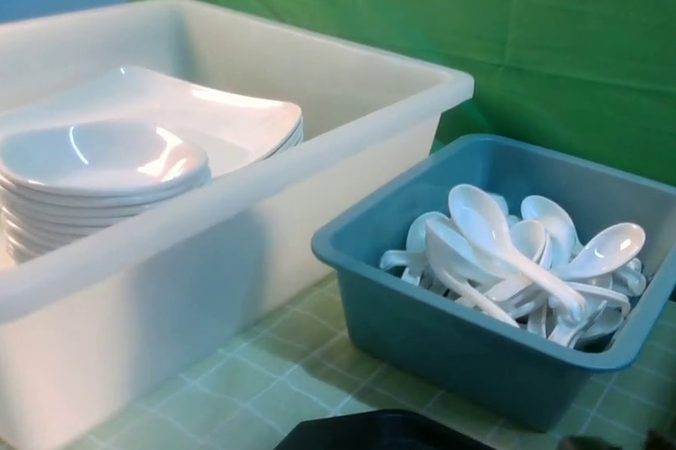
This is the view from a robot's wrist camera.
(1) How wide does the spoon bin at (521, 374) measure? I need it in cm.
Solution: The spoon bin at (521, 374) is approximately 21.1 centimetres in width.
(2) Can you tell how far the white tub is from the camera? I need it in cm.
Solution: The estimated depth of the white tub from the camera is 39.1 centimetres.
(3) Camera distance of the spoon bin at (521, 374)? I need it in cm.
Solution: From the lens, the spoon bin at (521, 374) is about 44.6 centimetres away.
(4) Could you tell me how far apart the white tub at (43, 338) and the spoon bin at (521, 374) really are? I need it in cm.
Solution: A string stretched from the white tub at (43, 338) to the spoon bin at (521, 374) would measure 27.2 centimetres.
